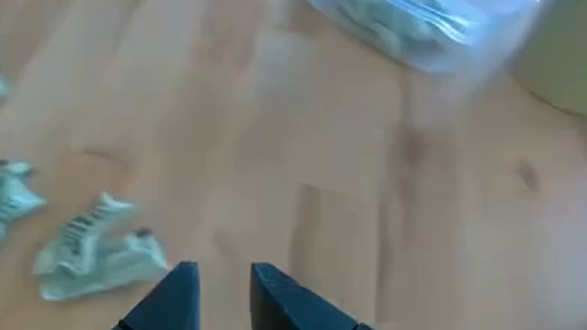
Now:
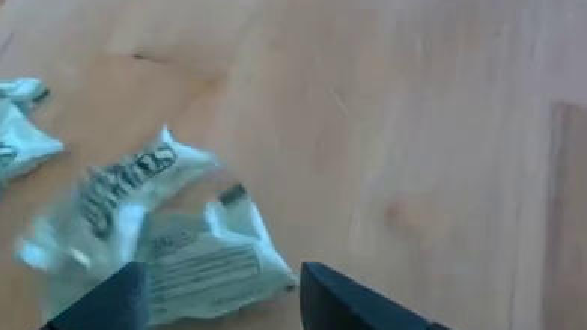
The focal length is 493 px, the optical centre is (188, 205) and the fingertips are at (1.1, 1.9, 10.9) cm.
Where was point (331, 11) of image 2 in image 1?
[195, 126]
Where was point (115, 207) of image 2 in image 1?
[81, 237]
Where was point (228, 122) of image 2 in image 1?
[138, 190]
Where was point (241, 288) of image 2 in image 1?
[143, 273]
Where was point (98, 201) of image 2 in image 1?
[71, 232]
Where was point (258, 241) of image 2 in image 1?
[153, 252]
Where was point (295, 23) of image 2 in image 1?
[175, 133]
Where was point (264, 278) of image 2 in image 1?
[155, 269]
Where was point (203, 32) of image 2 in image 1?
[124, 137]
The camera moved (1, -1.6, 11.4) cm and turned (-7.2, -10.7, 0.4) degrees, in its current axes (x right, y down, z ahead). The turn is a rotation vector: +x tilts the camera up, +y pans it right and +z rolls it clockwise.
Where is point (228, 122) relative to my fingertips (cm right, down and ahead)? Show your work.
Match in image 1: (138, 190)
Lens distortion: small
With the camera's turn undone = (138, 190) rotated by (7.2, 10.7, -0.4) degrees = (230, 127)
Shift in y = 127 - 122 = 5 px, too small to triangulate
Estimated depth ≈ 14.0 cm
Right of the camera = (x - centre x) * depth / focal length = (228 - 188) * 14.0 / 493 = 1.1 cm
Down from the camera = (y - centre y) * depth / focal length = (122 - 205) * 14.0 / 493 = -2.4 cm
Offset = (right, down, depth) - fingertips = (1.1, -2.4, 14.0) - (1.1, 1.9, 10.9) = (0.0, -4.3, 3.1) cm
Between the fingers? no
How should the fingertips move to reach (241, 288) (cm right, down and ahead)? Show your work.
Match in image 1: (143, 273)
Lens distortion: small
With the camera's turn undone = (143, 273) rotated by (7.2, 10.7, -0.4) degrees = (236, 210)
Shift in y = 210 - 288 = -78 px
Pixels from centre = 210 - 205 = 5 px
Depth = (focal length * move down - pixels from centre * move ahead) / shift = (493 * (-1.6) - 5 * 11.4) / (-78) = (-788.8 - 57) / (-78) = -845.8 / (-78) = 10.8 cm
Right of the camera = (x - centre x) * depth / focal length = (241 - 188) * 10.8 / 493 = 1.2 cm
Down from the camera = (y - centre y) * depth / focal length = (288 - 205) * 10.8 / 493 = 1.8 cm
Offset = (right, down, depth) - fingertips = (1.2, 1.8, 10.8) - (1.1, 1.9, 10.9) = (0.1, -0.1, -0.1) cm
Between the fingers? yes
